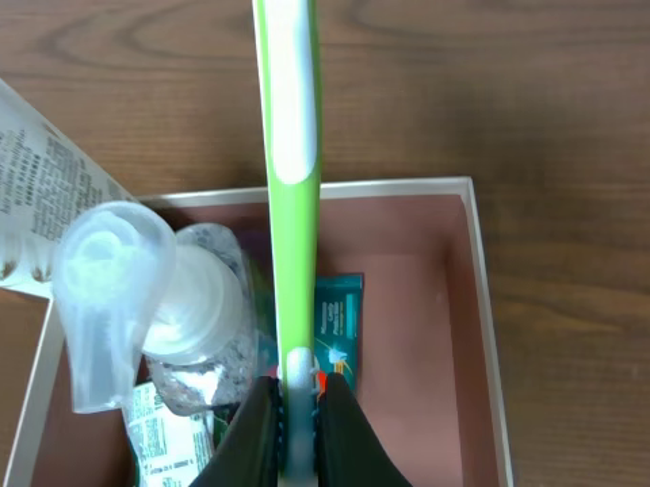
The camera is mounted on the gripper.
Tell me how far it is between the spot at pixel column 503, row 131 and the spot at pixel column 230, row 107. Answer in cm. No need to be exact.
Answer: 20 cm
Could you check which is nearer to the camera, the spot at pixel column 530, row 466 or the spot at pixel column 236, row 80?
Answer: the spot at pixel column 530, row 466
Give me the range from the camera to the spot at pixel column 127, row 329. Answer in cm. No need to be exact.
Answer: 11 cm
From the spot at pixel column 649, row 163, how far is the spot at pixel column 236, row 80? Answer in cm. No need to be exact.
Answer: 28 cm
